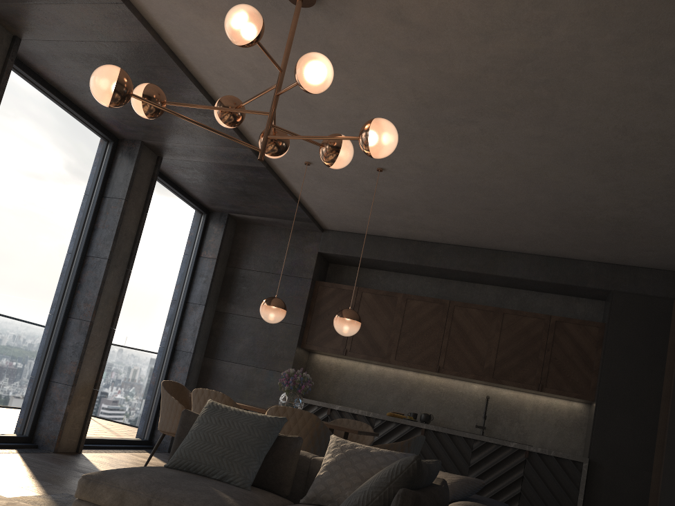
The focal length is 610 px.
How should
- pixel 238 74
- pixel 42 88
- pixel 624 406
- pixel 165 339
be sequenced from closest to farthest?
1. pixel 238 74
2. pixel 42 88
3. pixel 624 406
4. pixel 165 339

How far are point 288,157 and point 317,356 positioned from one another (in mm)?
2938

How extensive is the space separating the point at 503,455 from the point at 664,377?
1.81 metres

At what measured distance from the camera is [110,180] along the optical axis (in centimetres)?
597

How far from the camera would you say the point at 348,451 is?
3262mm

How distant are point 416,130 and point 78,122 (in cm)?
306

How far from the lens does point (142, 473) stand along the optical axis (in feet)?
9.60

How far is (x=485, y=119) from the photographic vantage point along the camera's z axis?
4.37 m

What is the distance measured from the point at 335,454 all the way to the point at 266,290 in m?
4.53

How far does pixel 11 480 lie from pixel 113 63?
3.01 metres

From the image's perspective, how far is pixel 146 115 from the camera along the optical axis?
3.44m

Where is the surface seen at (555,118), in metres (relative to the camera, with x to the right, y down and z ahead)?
(1.45, -0.89, 4.17)

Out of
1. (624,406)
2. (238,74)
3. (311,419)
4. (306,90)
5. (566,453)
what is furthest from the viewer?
(566,453)

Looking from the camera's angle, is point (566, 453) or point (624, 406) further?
point (566, 453)

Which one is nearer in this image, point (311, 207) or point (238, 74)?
point (238, 74)

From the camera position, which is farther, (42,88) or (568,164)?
(42,88)

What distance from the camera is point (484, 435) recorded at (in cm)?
689

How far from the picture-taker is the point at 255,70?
4411mm

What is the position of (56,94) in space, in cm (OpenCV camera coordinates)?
(-237, -133, 530)

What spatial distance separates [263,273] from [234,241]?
0.62 meters

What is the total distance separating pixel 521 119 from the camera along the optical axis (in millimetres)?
4277

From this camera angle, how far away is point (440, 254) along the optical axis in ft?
23.6

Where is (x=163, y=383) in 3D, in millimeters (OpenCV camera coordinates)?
(-1536, 1149, 5309)
